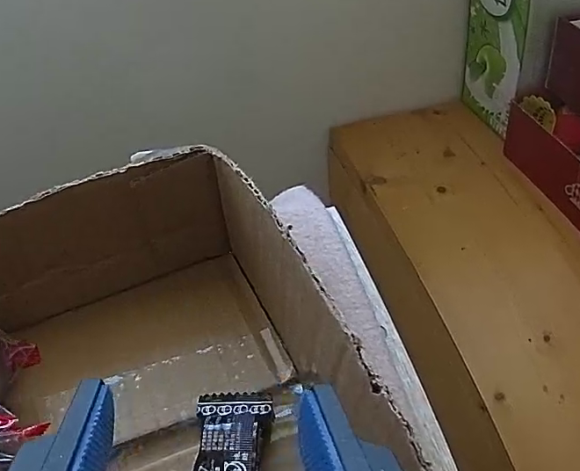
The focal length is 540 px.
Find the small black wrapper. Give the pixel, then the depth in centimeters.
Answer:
(230,452), 17.5 centimeters

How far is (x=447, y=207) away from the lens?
61.9 cm

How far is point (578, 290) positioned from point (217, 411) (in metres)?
0.474

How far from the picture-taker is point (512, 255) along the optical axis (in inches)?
22.17

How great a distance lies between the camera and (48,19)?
0.508 metres

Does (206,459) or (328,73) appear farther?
(328,73)

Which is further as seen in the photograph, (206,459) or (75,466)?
(206,459)

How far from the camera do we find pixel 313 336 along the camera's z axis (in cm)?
17.4

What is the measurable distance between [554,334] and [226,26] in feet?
1.583

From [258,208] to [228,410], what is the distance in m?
0.074

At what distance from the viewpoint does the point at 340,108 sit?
0.718 m

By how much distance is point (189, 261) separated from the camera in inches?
9.66

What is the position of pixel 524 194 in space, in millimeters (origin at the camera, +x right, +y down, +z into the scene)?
(291, -52, 625)

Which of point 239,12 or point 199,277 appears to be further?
point 239,12

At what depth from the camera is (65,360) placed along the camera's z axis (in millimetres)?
216

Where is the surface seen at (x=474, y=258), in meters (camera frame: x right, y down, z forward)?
(0.202, 0.023, 0.565)

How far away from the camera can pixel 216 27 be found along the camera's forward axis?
0.585m

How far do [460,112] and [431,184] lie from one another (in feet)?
0.560
